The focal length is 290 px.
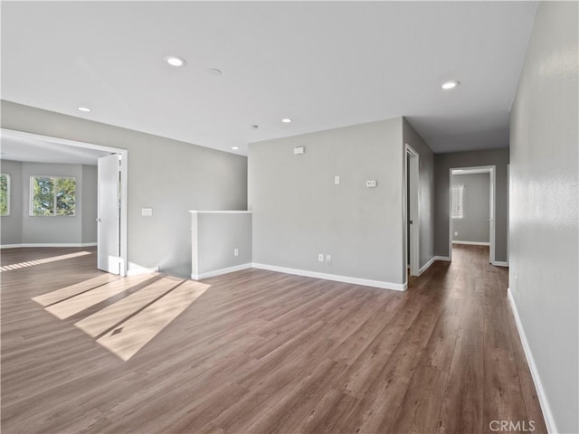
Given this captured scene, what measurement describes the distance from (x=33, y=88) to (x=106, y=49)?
4.98 feet

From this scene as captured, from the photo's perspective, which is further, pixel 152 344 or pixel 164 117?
pixel 164 117

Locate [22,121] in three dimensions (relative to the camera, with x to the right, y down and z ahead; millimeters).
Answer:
(-3481, -1243, 3719)

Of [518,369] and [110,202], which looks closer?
[518,369]

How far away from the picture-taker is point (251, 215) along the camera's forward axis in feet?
19.0

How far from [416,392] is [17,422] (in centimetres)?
232

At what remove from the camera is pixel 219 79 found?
3021mm

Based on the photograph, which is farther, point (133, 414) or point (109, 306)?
point (109, 306)

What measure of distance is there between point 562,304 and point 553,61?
4.21ft

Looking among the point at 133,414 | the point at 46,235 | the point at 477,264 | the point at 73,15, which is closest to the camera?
the point at 133,414

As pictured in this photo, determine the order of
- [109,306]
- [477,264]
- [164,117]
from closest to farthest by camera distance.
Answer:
[109,306]
[164,117]
[477,264]

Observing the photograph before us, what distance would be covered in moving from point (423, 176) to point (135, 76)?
17.0 feet

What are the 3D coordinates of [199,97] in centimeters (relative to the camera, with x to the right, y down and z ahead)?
(-111, -147, 351)

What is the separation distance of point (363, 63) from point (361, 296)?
2.82 m

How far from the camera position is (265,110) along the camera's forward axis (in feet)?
13.0

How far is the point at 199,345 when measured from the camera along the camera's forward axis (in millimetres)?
2453

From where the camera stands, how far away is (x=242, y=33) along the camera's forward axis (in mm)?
2246

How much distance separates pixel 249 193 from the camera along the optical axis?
19.4 ft

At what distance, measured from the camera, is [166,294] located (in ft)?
12.8

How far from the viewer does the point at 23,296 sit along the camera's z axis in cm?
384

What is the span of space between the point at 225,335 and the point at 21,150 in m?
7.89

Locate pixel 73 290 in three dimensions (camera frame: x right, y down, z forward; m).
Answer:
(-3.09, 1.05, 4.09)

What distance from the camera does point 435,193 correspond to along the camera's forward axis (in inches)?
276
